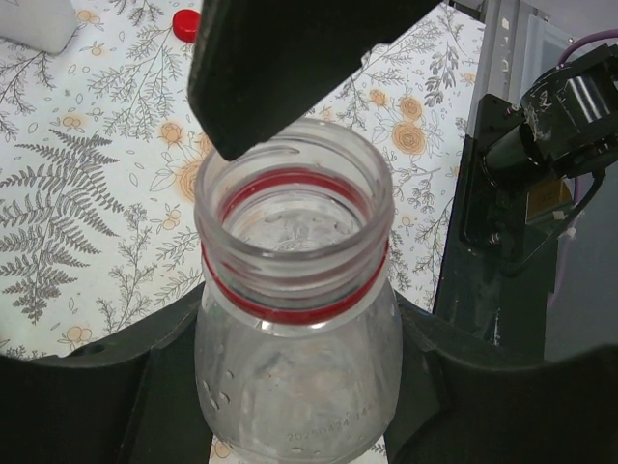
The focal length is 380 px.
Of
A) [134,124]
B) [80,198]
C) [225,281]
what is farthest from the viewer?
[134,124]

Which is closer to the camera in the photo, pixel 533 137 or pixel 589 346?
pixel 533 137

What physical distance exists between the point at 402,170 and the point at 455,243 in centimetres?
9.0

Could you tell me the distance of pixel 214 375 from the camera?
3.75 inches

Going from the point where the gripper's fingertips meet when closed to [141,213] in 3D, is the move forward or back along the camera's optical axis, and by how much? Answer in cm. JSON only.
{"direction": "forward", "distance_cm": 16.1}

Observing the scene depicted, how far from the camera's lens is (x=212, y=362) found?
9.5 cm

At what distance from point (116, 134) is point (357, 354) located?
315 millimetres

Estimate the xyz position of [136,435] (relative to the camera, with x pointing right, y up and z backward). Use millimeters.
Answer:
(-29, -35, -66)

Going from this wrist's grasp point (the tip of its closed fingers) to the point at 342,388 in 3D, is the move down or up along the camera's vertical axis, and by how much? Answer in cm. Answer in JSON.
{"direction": "down", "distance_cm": 1.8}

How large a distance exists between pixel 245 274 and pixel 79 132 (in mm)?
315

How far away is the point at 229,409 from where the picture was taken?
95 millimetres

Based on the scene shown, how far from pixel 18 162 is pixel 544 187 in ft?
1.706

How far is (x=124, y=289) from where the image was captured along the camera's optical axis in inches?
11.38

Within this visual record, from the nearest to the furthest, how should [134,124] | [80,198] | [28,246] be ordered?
[28,246] → [80,198] → [134,124]

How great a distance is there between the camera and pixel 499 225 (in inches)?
15.32

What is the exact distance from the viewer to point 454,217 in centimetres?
38.8

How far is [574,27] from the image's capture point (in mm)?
538

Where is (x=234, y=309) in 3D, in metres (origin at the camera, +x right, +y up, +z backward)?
(-0.015, -0.017, -0.085)

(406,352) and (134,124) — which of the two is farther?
(134,124)

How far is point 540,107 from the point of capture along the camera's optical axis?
1.028ft

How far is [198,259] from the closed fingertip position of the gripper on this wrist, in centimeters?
18.1

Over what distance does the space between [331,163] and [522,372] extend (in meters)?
0.066

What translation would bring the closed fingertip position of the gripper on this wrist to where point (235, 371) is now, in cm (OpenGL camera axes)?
(-1.5, -1.5, 5.8)

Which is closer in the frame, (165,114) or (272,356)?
(272,356)

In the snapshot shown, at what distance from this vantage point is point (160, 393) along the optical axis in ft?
0.248

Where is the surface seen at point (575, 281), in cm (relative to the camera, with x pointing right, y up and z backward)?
(29.5, -5.0, -40.3)

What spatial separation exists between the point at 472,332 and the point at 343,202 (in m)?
0.307
